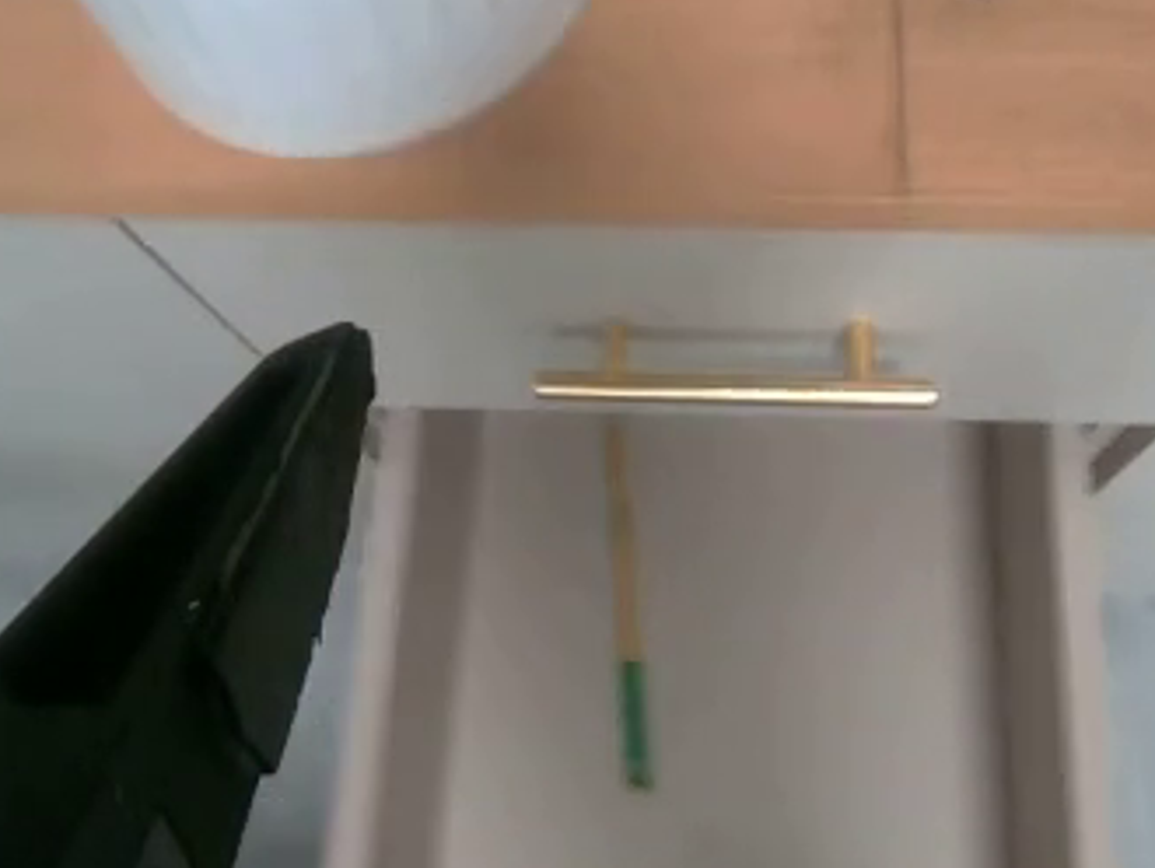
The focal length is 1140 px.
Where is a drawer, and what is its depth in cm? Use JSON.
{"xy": [859, 852], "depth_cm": 64.0}
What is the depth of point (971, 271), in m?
0.367
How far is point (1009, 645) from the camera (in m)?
0.643
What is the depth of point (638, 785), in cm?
65.4
